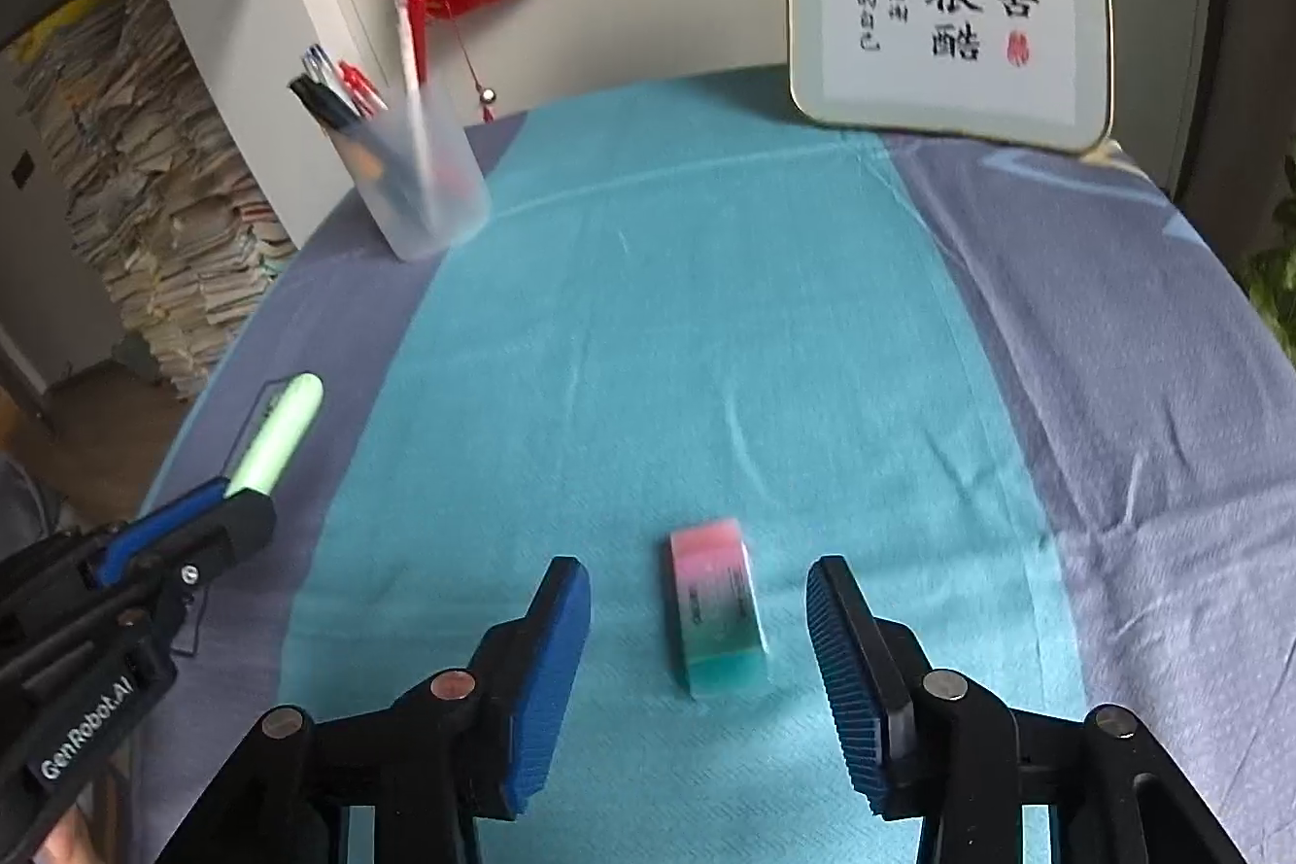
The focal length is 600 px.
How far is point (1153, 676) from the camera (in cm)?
11.2
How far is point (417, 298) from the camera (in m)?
0.29
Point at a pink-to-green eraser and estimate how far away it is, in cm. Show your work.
Pixel: (718, 618)
Endpoints: (679, 615), (754, 600)
Size in pixels = sqrt((754 - 679)^2 + (615 - 600)^2) = 76 px
Actual size: about 1.9 cm
Depth = focal length * actual size / size in pixels = 600 * 1.9 / 76 = 15.0 cm
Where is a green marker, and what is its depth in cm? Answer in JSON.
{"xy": [259, 469], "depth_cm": 14.9}
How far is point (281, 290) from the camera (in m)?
0.34
